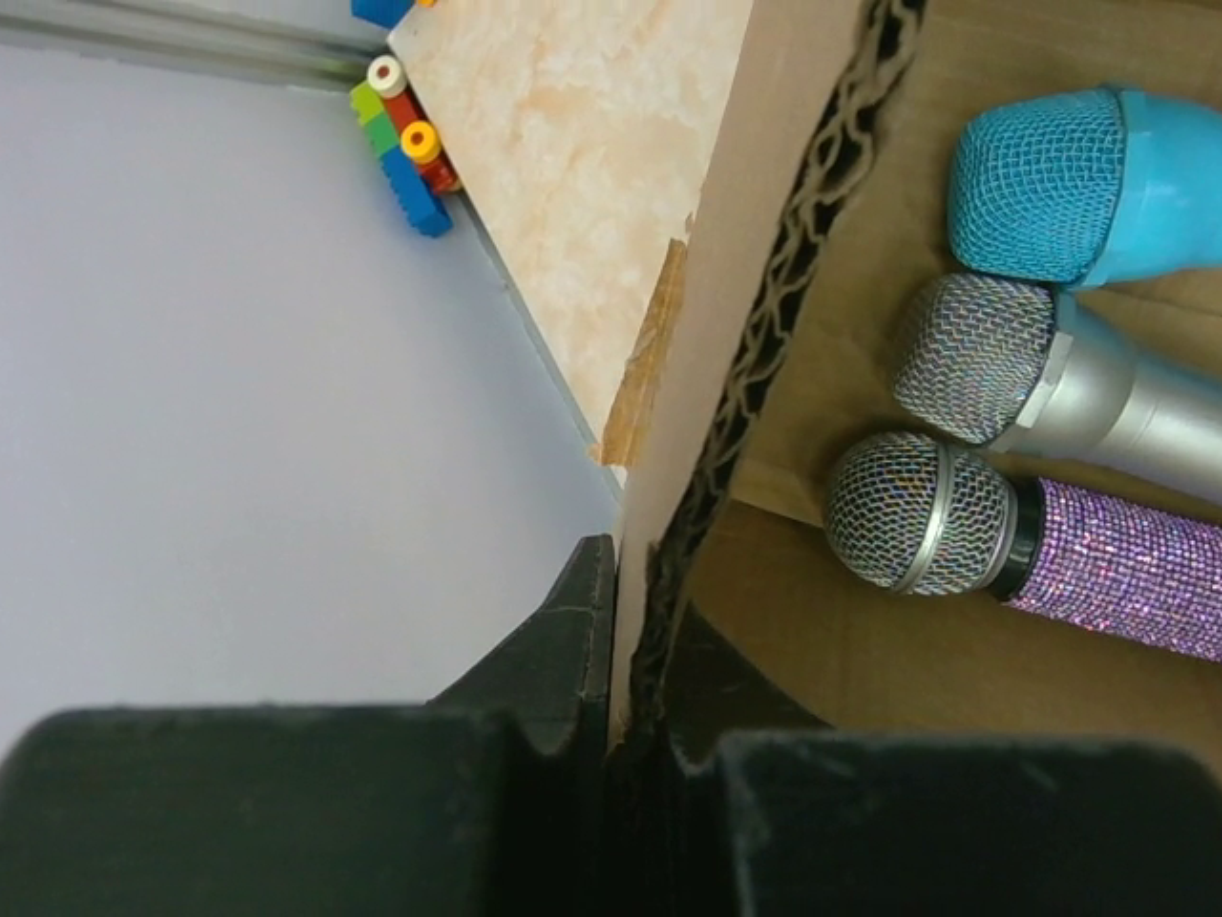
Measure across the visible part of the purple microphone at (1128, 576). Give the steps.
True size ≈ 3.7 cm
Endpoints: (1115, 635), (1145, 508)
Size in the image = √((1145 − 1115)² + (635 − 508)²) = 130 px
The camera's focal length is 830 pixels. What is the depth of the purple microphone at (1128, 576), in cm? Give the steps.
Distance from the camera = focal length × true size / size in the image = 830 × 3.7 / 130 = 23.6 cm
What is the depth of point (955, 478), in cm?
22.6
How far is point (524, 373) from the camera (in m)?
0.622
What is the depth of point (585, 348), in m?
0.532
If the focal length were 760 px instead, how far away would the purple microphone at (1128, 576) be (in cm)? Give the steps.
Distance from the camera = focal length × true size / size in the image = 760 × 3.7 / 130 = 21.6 cm
